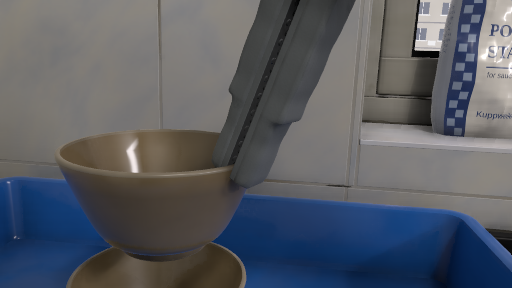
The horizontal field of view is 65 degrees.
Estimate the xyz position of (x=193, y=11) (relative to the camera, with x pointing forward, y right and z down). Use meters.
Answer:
(0.415, -0.064, -0.136)

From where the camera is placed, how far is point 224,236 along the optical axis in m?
0.395

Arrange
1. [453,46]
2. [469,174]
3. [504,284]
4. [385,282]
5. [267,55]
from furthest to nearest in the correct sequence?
[453,46] → [469,174] → [385,282] → [504,284] → [267,55]

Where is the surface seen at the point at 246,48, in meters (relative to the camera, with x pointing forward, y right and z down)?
(0.173, -0.004, -0.041)

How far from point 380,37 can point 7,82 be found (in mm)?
447

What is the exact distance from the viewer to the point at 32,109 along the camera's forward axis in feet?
1.518

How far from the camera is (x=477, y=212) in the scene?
1.370 ft

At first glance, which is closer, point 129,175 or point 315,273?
point 129,175

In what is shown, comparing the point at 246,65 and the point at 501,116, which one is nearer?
the point at 246,65

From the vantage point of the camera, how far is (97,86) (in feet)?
1.464

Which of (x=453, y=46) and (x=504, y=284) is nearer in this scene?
(x=504, y=284)

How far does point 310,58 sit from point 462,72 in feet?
1.135

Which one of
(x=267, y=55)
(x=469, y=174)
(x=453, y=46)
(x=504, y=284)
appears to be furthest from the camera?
(x=453, y=46)

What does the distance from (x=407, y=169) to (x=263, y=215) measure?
0.158m

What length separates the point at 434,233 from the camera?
368 mm

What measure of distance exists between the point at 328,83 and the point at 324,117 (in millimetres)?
35

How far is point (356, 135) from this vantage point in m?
0.418

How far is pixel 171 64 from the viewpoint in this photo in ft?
1.410

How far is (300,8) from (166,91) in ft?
0.993

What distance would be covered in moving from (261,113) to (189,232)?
0.071 meters

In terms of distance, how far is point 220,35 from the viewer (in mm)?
417

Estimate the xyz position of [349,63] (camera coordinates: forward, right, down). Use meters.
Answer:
(0.405, 0.094, -0.081)

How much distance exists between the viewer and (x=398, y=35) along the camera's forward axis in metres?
0.514
